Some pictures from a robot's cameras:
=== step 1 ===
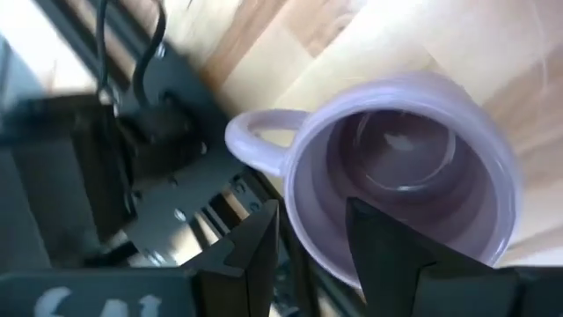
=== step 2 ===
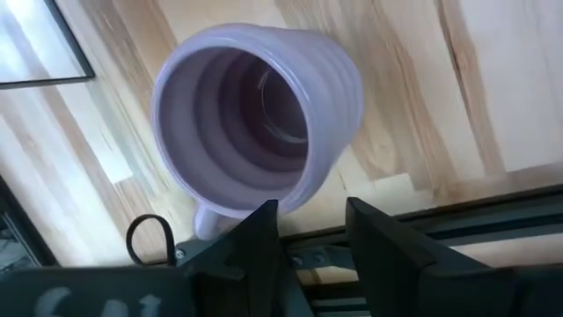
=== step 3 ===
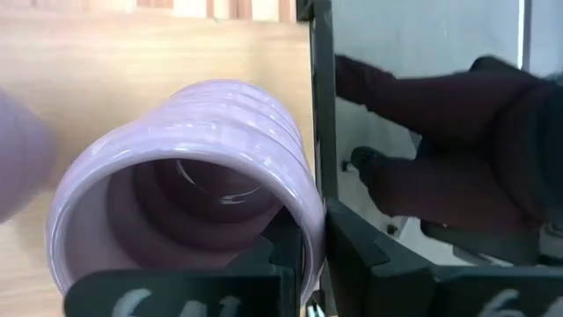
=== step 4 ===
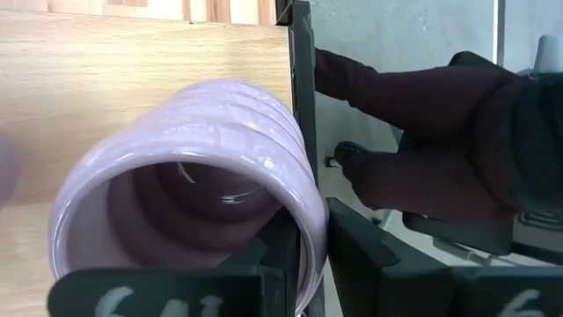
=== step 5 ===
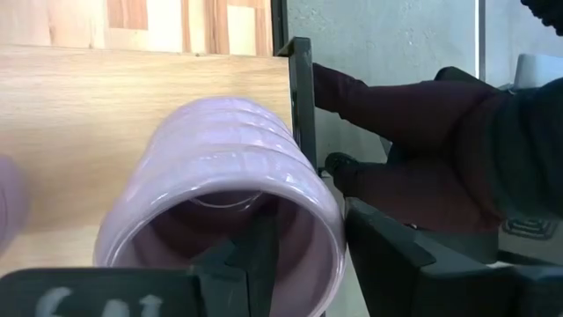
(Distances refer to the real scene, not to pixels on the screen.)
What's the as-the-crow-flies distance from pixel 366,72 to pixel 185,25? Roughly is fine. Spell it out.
one hundred eighteen centimetres
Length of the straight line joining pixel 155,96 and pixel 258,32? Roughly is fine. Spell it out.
twenty-two centimetres
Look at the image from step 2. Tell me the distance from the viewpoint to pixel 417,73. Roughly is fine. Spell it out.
seventeen centimetres
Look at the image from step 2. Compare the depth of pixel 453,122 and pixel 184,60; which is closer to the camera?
pixel 184,60
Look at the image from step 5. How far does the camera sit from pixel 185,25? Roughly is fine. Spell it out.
thirty-three centimetres
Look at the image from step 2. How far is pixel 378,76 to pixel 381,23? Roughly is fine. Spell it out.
three centimetres
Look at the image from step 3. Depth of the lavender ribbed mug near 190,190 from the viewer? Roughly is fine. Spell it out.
fourteen centimetres
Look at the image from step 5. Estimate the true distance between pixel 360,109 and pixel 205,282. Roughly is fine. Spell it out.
ninety-two centimetres
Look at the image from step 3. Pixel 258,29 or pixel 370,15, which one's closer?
pixel 258,29
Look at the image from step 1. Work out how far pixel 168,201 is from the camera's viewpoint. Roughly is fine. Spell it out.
twenty-eight centimetres
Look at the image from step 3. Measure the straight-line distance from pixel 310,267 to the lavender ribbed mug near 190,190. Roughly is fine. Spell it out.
eight centimetres
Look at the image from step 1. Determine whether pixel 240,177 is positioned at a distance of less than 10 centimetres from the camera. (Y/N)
N
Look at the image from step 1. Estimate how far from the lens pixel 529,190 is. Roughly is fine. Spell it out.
seventeen centimetres
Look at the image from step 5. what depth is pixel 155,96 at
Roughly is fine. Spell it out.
nineteen centimetres
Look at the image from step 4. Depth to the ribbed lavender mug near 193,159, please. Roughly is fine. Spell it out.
eight centimetres
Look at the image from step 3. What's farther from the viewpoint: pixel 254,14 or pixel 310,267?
pixel 254,14
